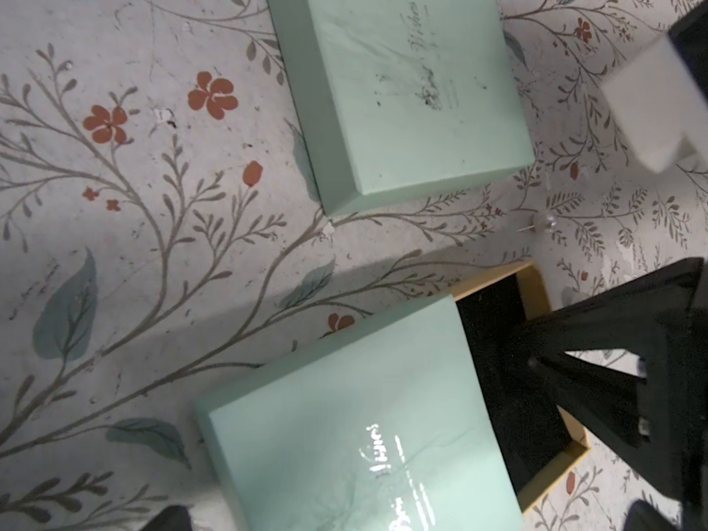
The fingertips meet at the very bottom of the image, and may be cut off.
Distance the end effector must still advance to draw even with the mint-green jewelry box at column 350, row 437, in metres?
Approx. 0.038 m.
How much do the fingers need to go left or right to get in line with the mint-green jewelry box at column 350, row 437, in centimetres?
Left 1.6 cm.
